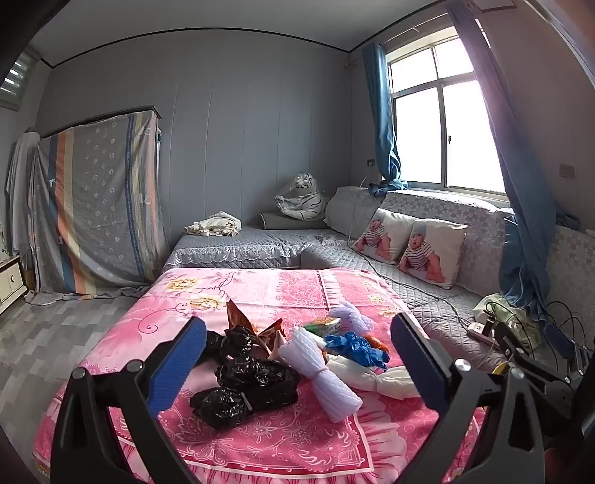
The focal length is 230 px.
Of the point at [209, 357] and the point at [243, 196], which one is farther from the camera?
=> point at [243, 196]
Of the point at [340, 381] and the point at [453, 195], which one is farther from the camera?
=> point at [453, 195]
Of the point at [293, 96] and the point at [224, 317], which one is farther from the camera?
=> point at [293, 96]
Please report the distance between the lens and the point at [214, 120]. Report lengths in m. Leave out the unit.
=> 2.05
